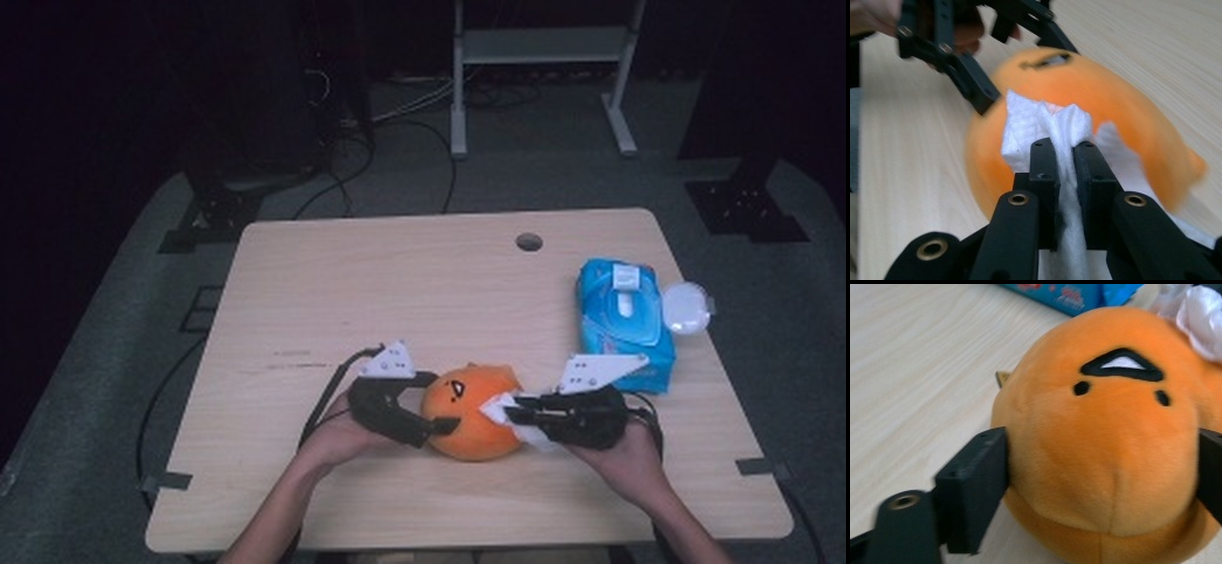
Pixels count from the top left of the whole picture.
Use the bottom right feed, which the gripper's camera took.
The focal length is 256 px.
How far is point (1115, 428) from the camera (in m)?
0.075
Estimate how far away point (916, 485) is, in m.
0.150
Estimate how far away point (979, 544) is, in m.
0.069
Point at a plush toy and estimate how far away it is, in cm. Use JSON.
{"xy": [1120, 443], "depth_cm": 7.4}
